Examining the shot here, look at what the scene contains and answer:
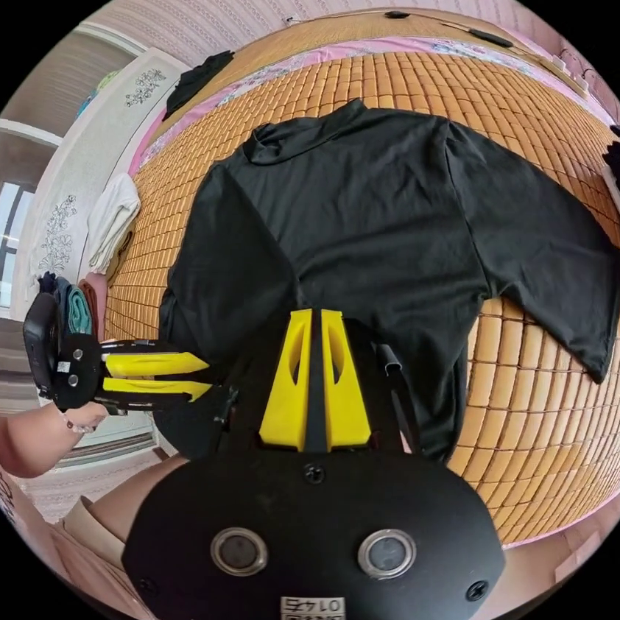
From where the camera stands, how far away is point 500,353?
147 mm

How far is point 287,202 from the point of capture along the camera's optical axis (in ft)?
0.896

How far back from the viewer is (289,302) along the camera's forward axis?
0.236m

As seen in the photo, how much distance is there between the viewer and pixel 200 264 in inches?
12.46

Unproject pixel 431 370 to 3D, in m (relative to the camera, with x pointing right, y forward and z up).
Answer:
(0.106, 0.159, -0.052)

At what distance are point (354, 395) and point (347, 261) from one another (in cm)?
17.1

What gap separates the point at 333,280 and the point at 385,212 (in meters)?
0.097

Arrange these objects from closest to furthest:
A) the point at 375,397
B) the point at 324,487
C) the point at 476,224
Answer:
the point at 324,487, the point at 375,397, the point at 476,224

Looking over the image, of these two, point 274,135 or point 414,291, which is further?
point 274,135

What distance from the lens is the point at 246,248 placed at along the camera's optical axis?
0.932 feet

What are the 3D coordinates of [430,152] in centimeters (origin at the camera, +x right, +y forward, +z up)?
(14.1, 18.0, 18.9)

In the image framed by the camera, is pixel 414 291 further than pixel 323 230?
No

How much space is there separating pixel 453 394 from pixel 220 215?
409 millimetres

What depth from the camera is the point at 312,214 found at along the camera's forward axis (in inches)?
9.92

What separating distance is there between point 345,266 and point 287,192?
0.154 m

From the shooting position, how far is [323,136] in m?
0.250

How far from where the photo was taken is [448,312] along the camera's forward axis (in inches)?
6.41

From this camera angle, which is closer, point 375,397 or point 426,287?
point 375,397

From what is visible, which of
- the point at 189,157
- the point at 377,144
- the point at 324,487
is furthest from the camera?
the point at 189,157

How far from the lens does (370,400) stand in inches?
2.70

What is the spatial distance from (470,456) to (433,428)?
0.223ft

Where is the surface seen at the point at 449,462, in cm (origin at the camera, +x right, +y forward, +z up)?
(14.6, 15.1, -16.0)

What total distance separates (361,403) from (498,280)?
0.190 m
